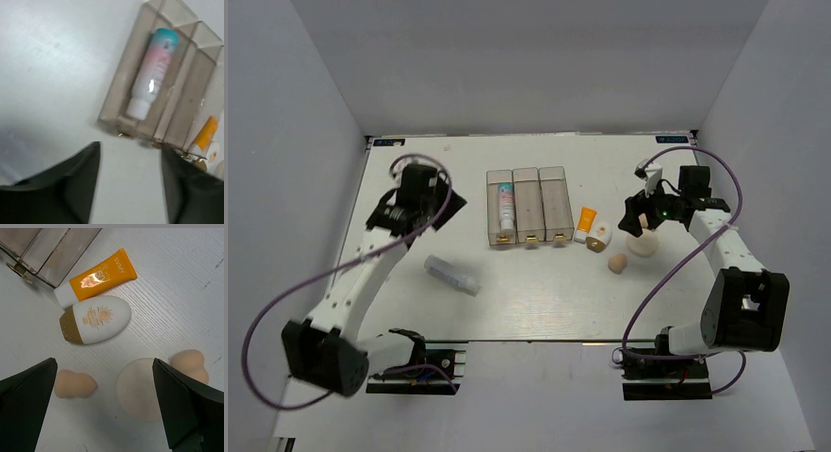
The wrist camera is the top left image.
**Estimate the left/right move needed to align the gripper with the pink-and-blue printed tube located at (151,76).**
right: 0.027 m

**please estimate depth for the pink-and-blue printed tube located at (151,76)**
approximately 0.324 m

